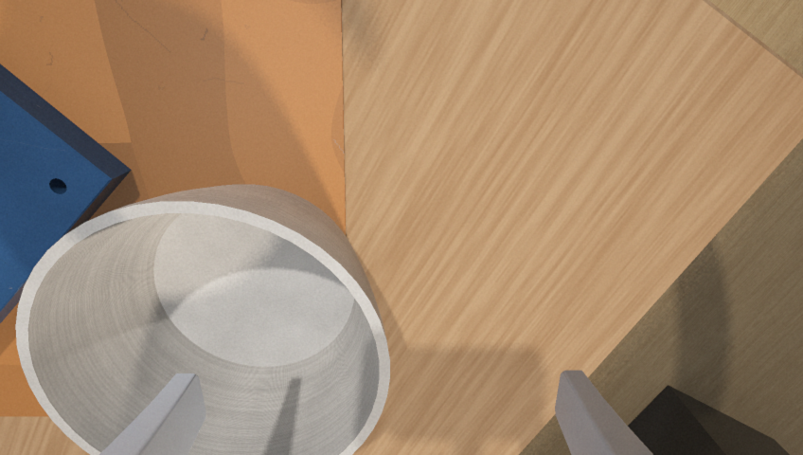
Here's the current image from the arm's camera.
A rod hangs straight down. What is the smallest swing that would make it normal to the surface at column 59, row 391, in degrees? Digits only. 83
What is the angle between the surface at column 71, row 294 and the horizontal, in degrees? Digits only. 79
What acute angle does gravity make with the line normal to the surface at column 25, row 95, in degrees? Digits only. 90
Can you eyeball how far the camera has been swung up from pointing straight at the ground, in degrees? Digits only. 22
